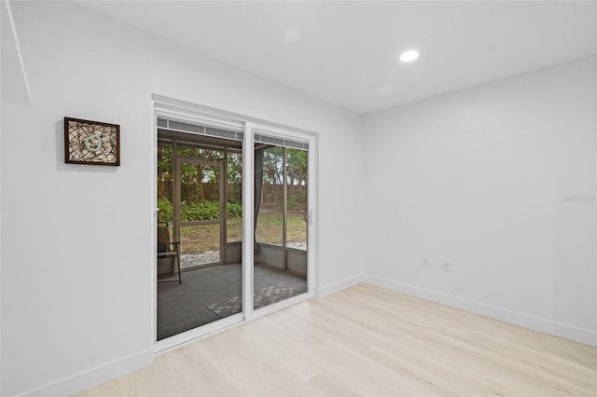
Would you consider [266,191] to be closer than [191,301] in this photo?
No

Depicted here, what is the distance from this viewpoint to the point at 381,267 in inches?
159

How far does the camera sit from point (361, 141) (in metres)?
4.24

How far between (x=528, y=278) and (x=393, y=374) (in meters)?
1.82

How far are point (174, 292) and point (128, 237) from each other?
686 millimetres

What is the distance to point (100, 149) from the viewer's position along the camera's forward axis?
6.33 feet

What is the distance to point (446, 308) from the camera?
3301mm

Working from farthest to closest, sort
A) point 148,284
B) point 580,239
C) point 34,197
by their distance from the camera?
point 580,239, point 148,284, point 34,197

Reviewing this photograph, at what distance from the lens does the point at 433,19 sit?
78.8 inches

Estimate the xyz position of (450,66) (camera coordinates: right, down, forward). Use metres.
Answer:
(1.43, -1.25, 2.69)

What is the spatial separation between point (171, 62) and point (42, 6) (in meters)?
0.78

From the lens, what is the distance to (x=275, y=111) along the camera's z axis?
3.06m

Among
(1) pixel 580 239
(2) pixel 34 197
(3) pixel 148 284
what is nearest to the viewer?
(2) pixel 34 197

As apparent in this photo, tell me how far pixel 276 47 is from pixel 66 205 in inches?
75.9

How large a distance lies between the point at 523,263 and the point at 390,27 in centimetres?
258

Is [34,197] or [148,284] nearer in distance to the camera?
[34,197]

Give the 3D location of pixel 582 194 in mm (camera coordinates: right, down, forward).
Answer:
(2523, -37, 2527)

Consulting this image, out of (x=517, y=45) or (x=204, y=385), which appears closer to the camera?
(x=204, y=385)

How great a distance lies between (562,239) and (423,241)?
1.30m

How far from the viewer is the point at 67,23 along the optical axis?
1846 millimetres

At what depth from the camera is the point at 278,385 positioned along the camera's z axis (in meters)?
1.94

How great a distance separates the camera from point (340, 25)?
6.83ft

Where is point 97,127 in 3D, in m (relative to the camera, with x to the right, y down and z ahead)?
(-1.36, -0.48, 1.92)
